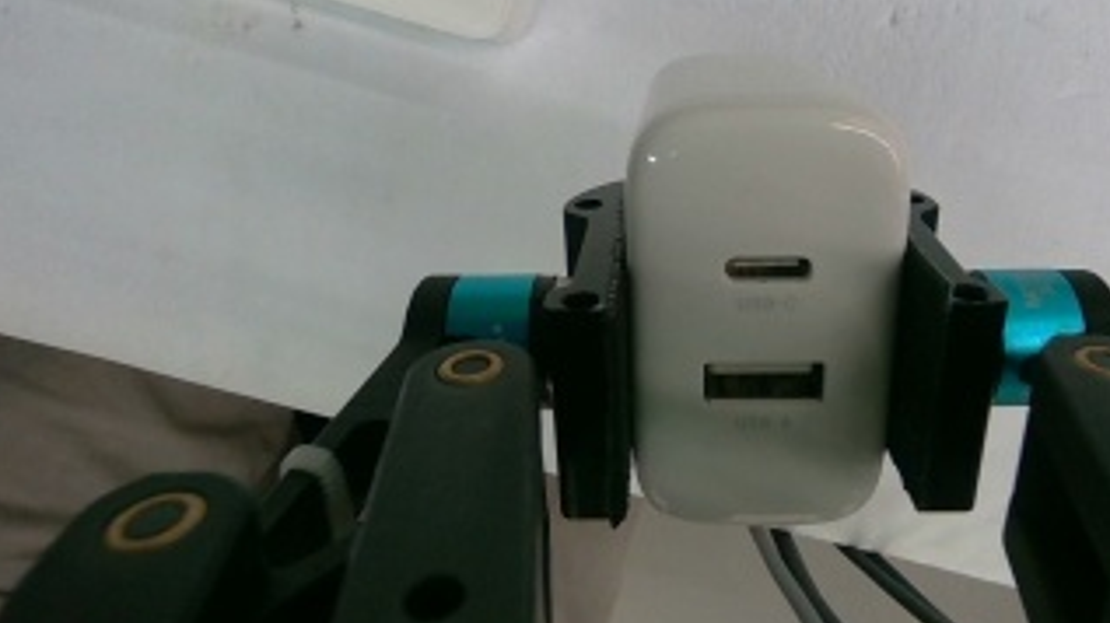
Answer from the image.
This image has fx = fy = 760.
Okay, and how long is the white UGREEN charger at (x=768, y=187)?
a: 10.3 cm b: 6.2 cm
Answer: b: 6.2 cm
Does the white UGREEN charger at (x=768, y=187) surpass 6 cm in width?
a: Yes b: No
Answer: b: No
